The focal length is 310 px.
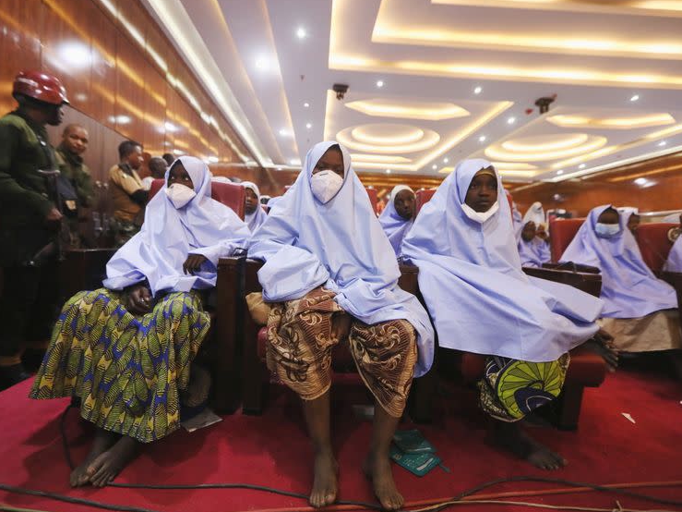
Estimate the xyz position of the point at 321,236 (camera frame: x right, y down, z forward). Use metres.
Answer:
(-0.10, -0.10, 1.52)

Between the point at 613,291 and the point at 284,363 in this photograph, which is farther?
the point at 613,291

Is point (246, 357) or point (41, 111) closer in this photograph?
point (246, 357)

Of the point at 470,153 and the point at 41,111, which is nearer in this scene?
the point at 41,111

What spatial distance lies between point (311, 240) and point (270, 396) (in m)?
1.04

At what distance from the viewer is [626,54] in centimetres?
450

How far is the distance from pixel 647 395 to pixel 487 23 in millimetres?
4546

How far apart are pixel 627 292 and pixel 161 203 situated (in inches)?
139

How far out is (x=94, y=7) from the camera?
3.13m

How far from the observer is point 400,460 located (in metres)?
1.35

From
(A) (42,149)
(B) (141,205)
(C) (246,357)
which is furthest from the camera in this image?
(B) (141,205)

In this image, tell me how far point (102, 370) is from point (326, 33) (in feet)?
14.9

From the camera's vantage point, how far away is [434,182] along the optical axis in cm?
1389

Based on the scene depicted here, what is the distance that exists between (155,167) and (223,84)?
138 inches

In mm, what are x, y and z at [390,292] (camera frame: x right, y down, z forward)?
(222, 163, 1368)

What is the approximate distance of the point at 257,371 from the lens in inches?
64.8

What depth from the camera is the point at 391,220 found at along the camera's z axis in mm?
2907

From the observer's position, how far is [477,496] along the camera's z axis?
3.93 feet

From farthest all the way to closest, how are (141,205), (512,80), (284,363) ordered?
1. (512,80)
2. (141,205)
3. (284,363)

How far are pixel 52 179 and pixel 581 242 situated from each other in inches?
168

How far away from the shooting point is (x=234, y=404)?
1684 mm

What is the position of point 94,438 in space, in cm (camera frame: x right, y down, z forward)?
(-108, 80, 132)

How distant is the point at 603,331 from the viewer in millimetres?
1515
